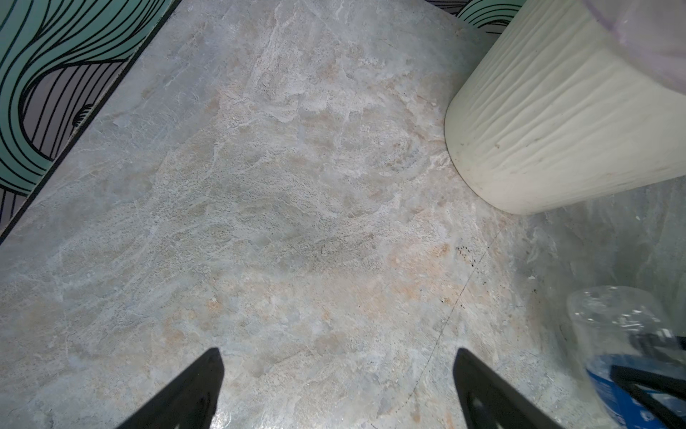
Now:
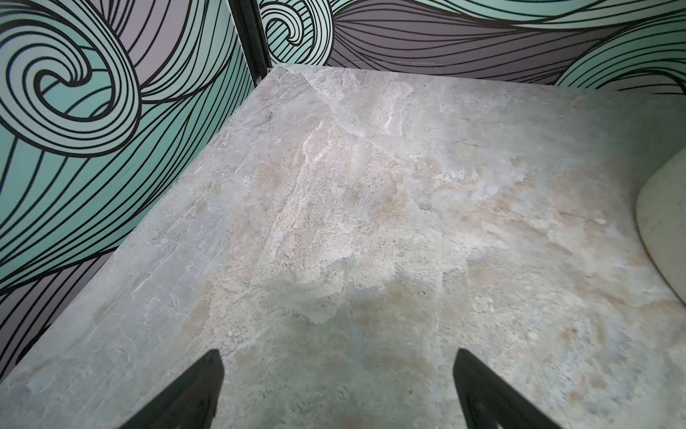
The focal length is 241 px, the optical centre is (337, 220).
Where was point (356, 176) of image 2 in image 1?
[311, 45]
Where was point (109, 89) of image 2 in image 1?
out of view
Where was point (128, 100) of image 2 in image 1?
out of view
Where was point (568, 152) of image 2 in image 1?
[438, 64]
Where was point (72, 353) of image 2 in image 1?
[135, 112]
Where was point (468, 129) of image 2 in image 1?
[390, 32]
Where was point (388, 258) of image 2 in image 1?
[323, 99]
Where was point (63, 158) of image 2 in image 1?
out of view
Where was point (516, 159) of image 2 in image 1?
[409, 61]
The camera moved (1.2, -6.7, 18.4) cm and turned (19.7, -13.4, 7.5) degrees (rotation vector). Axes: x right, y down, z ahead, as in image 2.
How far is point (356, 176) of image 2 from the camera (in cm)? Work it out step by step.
Same point in image 1: (311, 45)
Lens distortion: small, but non-square pixels can throw off triangulation
Depth by eye ≈ 24.0 cm
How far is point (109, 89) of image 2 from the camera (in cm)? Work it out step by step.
Same point in image 1: out of view, so can't triangulate
Depth by eye ≈ 22.9 cm
